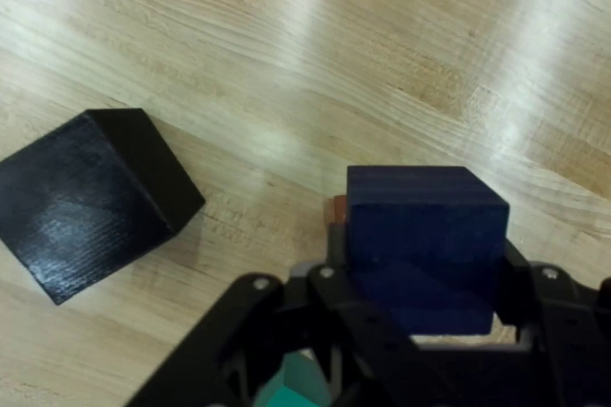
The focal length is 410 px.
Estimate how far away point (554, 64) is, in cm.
25.8
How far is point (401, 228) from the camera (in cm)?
13.2
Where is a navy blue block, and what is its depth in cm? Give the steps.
Pixel: (425, 232)
Edge pixels: (345, 250), (504, 250)
Span in pixels = 504 - 345 = 159 px
Actual span: about 5.2 cm
Depth = focal length * actual span / span in pixels = 410 * 5.2 / 159 = 13.4 cm
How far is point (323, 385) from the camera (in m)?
0.263
